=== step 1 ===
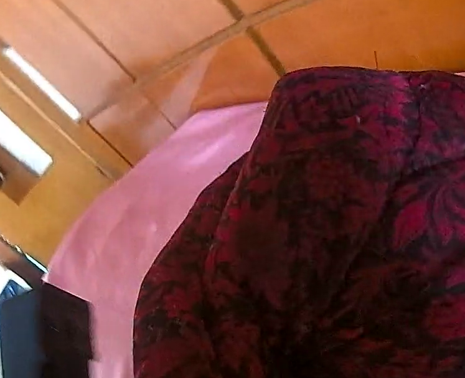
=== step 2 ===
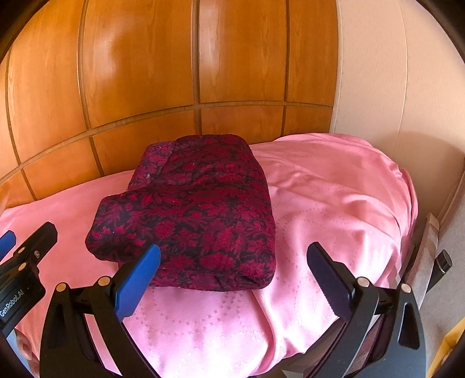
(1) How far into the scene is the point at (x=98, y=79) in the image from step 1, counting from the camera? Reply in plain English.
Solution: Measured from the camera, the point at (x=98, y=79) in the image from step 1 is 949 mm away.
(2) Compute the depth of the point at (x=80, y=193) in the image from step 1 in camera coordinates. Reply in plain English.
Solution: The camera is separated from the point at (x=80, y=193) in the image from step 1 by 2513 mm.
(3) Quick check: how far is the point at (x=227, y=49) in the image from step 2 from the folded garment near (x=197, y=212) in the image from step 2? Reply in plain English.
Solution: The real-world distance between the point at (x=227, y=49) in the image from step 2 and the folded garment near (x=197, y=212) in the image from step 2 is approximately 618 mm.
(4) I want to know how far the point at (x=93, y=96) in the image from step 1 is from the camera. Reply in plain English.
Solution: Relative to the camera, the point at (x=93, y=96) in the image from step 1 sits at a depth of 1033 mm.
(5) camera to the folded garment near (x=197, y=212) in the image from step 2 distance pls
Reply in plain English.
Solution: From where the picture was taken, the folded garment near (x=197, y=212) in the image from step 2 is about 173 mm away.
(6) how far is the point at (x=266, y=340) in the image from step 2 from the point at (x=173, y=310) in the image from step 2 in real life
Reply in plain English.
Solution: Going straight from the point at (x=173, y=310) in the image from step 2 to the point at (x=266, y=340) in the image from step 2 covers 128 mm.
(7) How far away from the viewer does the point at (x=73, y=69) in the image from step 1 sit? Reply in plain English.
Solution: The depth of the point at (x=73, y=69) in the image from step 1 is 951 mm.
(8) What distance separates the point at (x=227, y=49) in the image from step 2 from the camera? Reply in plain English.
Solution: The estimated depth of the point at (x=227, y=49) in the image from step 2 from the camera is 483 mm.
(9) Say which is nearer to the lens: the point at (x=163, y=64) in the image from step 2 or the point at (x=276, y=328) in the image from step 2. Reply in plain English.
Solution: Between the point at (x=163, y=64) in the image from step 2 and the point at (x=276, y=328) in the image from step 2, the one that comes first in depth is the point at (x=276, y=328) in the image from step 2.
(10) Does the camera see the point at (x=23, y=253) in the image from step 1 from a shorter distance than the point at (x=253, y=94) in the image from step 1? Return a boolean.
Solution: False
